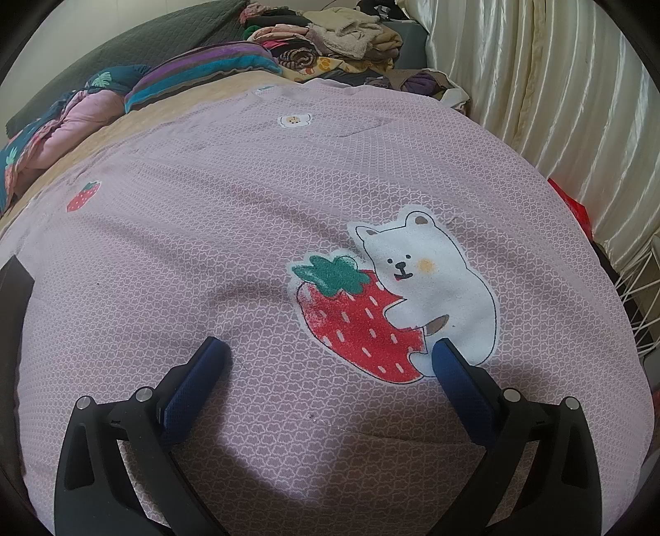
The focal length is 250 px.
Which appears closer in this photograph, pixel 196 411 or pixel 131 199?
pixel 196 411

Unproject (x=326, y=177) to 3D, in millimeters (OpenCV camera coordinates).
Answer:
(-1, -55, 141)

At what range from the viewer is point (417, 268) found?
0.341 ft

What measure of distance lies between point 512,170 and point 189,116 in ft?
1.460

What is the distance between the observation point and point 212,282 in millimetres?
104

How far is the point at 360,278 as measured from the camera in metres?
0.104

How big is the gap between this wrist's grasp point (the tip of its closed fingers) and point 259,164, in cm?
12.4

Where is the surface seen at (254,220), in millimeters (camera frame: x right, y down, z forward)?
(-37, -25, 121)

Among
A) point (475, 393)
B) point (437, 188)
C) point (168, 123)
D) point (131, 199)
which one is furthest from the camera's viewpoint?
point (168, 123)

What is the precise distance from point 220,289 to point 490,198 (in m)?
0.154

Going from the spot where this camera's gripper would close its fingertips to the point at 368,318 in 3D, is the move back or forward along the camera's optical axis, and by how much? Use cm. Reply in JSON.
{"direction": "back", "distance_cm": 3.3}

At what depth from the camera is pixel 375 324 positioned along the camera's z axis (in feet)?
0.313

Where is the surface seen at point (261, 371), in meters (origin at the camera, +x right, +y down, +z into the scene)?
(-0.024, 0.036, 0.084)

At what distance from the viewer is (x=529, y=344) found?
0.080 metres

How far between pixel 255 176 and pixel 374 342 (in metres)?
0.121

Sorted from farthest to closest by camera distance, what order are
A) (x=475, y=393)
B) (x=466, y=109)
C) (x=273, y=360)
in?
(x=466, y=109)
(x=273, y=360)
(x=475, y=393)

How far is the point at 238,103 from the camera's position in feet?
1.015

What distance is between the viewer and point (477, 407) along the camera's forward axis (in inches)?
2.38

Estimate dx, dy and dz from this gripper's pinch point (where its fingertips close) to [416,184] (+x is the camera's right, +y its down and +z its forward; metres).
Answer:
(0.049, -0.086, 0.003)

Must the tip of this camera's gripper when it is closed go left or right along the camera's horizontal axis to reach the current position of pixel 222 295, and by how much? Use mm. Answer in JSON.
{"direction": "left", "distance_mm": 46}

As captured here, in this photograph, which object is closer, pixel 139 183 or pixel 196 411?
pixel 196 411

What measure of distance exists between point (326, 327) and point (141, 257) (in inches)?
4.32

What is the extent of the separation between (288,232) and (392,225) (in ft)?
0.160

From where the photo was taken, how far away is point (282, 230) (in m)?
0.117

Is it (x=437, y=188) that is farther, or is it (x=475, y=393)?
(x=437, y=188)

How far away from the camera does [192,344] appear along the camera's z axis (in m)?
0.088

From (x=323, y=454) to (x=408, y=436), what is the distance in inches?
1.19
